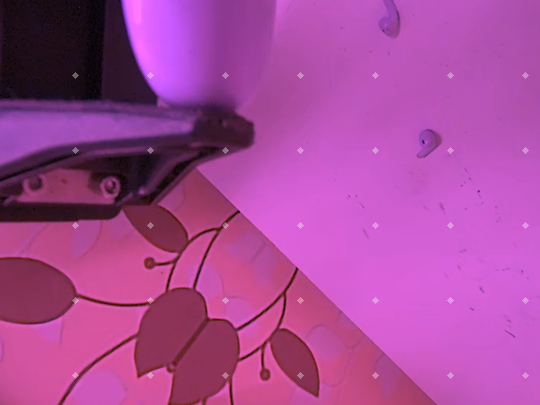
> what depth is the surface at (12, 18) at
137 millimeters.
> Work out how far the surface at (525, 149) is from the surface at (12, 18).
406 millimeters.
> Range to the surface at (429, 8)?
393 millimeters.
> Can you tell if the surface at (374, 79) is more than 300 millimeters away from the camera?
Yes.
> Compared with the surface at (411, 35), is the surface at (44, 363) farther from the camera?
Yes.
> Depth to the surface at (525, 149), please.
421 millimeters.
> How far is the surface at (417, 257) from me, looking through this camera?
585 millimeters.
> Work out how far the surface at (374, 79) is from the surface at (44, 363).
514 millimeters.
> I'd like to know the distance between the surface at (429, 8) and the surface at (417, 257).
285 millimeters.
